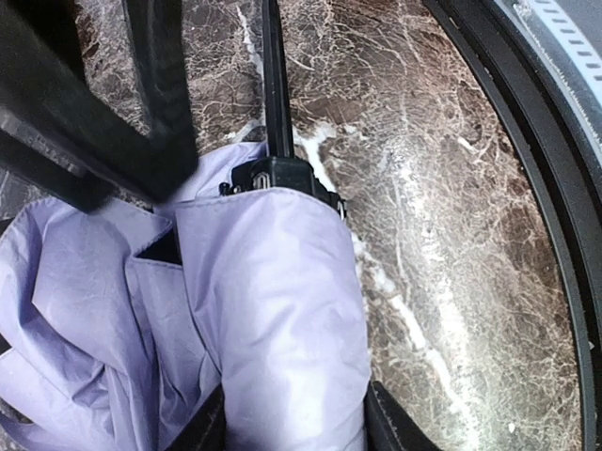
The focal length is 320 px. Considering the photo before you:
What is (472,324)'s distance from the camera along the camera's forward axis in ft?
0.377

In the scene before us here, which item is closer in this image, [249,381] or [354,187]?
[249,381]

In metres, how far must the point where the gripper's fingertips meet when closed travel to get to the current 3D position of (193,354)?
0.037

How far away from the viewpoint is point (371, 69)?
15.2 cm

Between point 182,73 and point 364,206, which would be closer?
point 182,73

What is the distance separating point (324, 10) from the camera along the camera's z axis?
16.8 cm

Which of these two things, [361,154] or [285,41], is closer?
[361,154]

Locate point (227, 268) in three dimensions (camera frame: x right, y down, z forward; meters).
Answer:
(-0.017, 0.011, 0.082)

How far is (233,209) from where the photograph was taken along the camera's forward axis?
0.281 ft

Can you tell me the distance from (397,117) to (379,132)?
1.3cm

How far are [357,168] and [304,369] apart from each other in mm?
93

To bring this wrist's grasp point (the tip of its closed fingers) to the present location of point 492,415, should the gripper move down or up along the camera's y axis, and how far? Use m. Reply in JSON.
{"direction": "down", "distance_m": 0.027}

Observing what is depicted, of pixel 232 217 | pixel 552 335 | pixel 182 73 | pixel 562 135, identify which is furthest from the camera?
pixel 562 135

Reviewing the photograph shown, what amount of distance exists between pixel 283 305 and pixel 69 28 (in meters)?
0.131

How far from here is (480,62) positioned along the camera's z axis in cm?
14.5

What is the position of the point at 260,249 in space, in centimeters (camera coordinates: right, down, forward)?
(-0.8, 0.6, 8.2)

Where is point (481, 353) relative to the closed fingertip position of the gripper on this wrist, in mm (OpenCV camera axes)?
(76, -1, 19)

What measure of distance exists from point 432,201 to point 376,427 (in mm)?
95

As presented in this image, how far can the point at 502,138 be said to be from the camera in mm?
133

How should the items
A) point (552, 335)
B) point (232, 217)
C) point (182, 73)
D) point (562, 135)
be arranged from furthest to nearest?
point (562, 135) → point (552, 335) → point (232, 217) → point (182, 73)

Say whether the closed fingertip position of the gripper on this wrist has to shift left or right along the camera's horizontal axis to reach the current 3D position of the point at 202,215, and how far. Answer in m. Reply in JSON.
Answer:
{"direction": "left", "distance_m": 0.028}

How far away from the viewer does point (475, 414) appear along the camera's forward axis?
10.5 cm

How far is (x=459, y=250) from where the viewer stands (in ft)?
0.405

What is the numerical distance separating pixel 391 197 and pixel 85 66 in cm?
23.8

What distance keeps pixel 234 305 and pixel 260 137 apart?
94 millimetres

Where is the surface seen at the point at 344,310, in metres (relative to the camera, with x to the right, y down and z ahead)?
(0.014, 0.022, 0.083)

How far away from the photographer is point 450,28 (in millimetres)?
154
